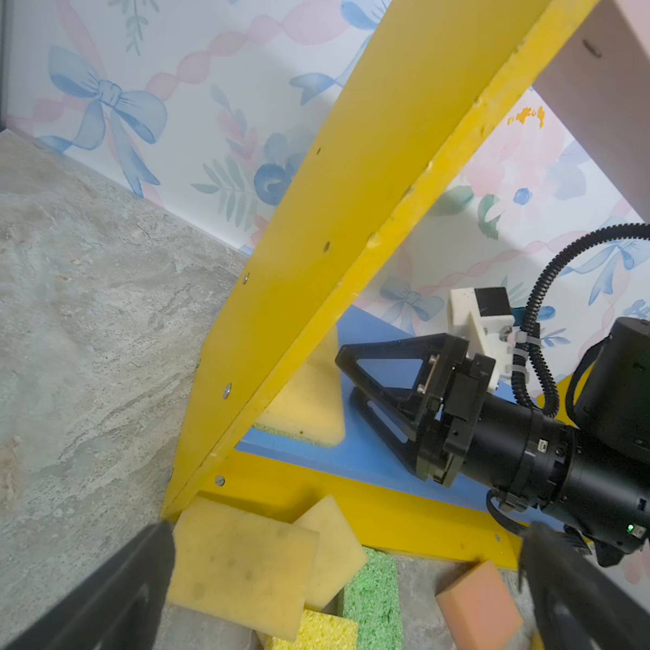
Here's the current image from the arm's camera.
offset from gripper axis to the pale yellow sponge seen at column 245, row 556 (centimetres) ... 7.9 to the left; 19.4 down
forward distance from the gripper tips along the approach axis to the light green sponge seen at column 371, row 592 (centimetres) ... 15.8
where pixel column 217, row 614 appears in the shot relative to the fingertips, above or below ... below
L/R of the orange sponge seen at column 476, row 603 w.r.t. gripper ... right
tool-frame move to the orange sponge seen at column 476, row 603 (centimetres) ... 15.4 to the right; 36.1 down; 18.3 forward
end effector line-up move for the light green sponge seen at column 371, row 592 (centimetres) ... 2.8 to the right; 29.5 down
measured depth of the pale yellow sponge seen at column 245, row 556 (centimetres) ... 29.4
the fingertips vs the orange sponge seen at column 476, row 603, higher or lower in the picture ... higher
